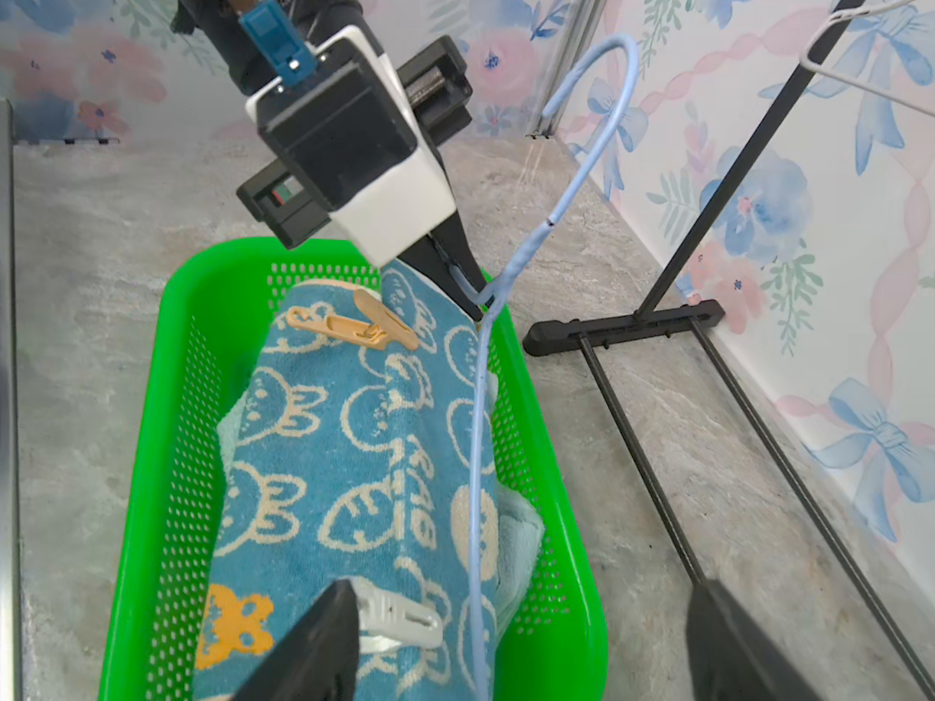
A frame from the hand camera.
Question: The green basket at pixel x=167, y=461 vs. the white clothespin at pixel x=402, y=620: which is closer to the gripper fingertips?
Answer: The white clothespin

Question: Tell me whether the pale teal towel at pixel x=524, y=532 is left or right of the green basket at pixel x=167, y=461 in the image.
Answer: Right

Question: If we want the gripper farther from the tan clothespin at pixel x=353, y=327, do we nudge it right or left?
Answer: Right

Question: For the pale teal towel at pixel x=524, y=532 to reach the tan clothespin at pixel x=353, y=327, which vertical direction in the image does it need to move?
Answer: Up

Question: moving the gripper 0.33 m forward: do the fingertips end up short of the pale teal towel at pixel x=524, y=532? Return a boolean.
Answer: False

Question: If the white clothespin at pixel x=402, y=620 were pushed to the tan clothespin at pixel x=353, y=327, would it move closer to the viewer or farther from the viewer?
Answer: Farther

